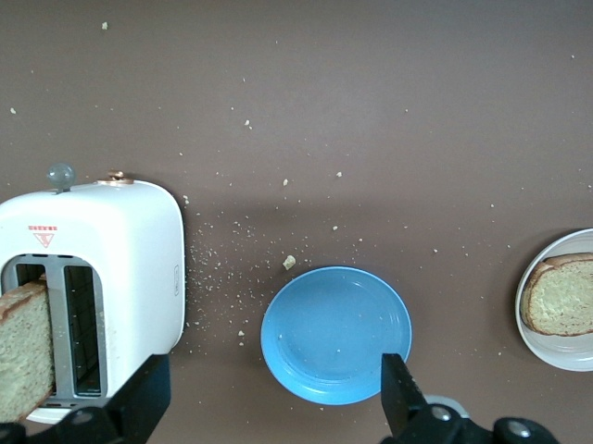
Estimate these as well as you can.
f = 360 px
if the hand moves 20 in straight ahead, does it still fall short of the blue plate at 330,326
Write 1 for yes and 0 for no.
0
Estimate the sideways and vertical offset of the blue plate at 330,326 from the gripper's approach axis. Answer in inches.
right: 2.0 in, down: 4.0 in
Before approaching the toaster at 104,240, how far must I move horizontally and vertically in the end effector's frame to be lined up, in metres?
left: 0.157 m, up: 0.038 m
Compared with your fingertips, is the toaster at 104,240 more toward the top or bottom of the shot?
top
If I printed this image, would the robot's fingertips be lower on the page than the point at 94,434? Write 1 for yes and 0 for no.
0
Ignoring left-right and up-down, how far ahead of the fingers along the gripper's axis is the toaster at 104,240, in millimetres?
145 mm
